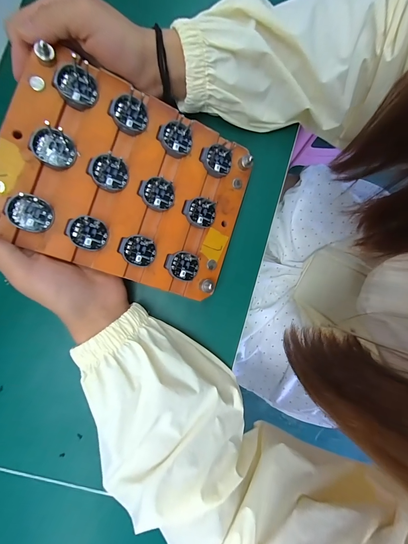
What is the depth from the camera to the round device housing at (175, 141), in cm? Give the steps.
Edge pixels: (176, 120), (176, 158)
True size across the line of sight: about 3.2 cm
Apparent size = 158 - 120 = 38 px
Focal length: about 260 px
Distance = focal length * true size / apparent size = 260 * 3.2 / 38 = 21.9 cm
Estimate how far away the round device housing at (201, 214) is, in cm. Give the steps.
Edge pixels: (182, 212), (215, 212)
True size across the line of sight: about 3.0 cm
Apparent size = 215 - 182 = 33 px
Distance = focal length * true size / apparent size = 260 * 3.0 / 33 = 23.6 cm
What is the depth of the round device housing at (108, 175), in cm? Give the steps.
Edge pixels: (87, 173), (128, 173)
True size across the line of sight: about 3.3 cm
Apparent size = 128 - 87 = 41 px
Distance = focal length * true size / apparent size = 260 * 3.3 / 41 = 20.9 cm
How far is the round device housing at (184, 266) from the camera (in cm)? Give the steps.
Edge pixels: (164, 266), (199, 266)
True size across the line of sight: about 3.1 cm
Apparent size = 199 - 164 = 35 px
Distance = focal length * true size / apparent size = 260 * 3.1 / 35 = 23.0 cm
